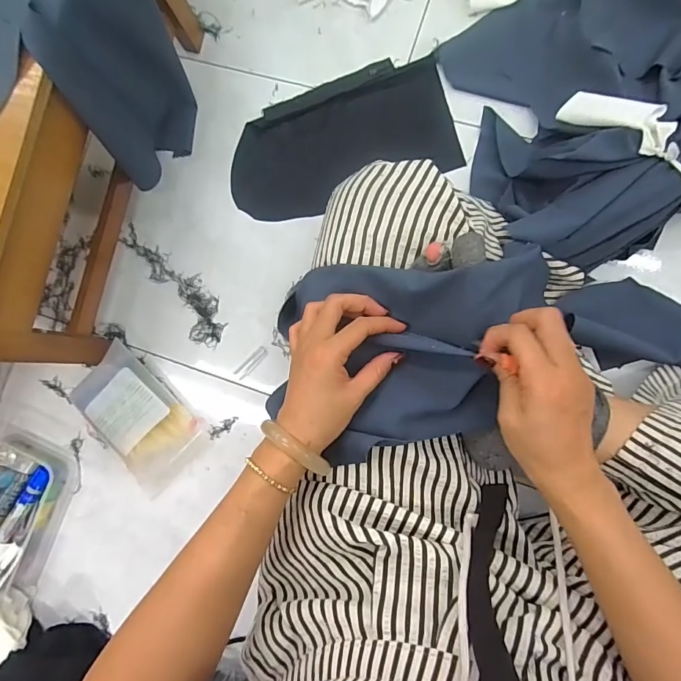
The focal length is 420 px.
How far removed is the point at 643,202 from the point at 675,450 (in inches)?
9.58

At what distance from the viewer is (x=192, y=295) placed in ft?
1.826

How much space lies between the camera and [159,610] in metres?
0.295

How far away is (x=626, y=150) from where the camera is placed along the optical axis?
16.36 inches

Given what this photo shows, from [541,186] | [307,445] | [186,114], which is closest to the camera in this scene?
[307,445]

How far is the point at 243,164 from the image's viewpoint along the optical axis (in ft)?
1.834

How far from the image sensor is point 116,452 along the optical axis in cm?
54.2

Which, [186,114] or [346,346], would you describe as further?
[186,114]

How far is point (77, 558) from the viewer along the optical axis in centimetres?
55.5

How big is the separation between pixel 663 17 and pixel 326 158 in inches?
15.21

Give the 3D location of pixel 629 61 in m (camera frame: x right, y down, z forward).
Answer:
(0.310, -0.299, 0.453)

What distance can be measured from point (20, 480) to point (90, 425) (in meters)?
0.104

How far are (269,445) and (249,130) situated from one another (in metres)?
0.426

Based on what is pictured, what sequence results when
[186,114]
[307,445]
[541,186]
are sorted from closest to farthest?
[307,445] → [541,186] → [186,114]

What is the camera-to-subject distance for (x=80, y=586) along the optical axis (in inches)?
21.84

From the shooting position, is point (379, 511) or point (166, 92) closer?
point (379, 511)

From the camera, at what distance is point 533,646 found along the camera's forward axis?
0.967 ft

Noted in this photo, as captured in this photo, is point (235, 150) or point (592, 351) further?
point (235, 150)

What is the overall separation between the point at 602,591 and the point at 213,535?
278 mm

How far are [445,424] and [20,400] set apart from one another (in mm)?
573

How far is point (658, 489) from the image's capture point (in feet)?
1.213

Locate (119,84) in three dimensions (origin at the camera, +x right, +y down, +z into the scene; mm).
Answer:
(-228, -265, 437)

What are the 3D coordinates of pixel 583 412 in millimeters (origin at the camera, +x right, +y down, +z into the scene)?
(170, 51, 296)
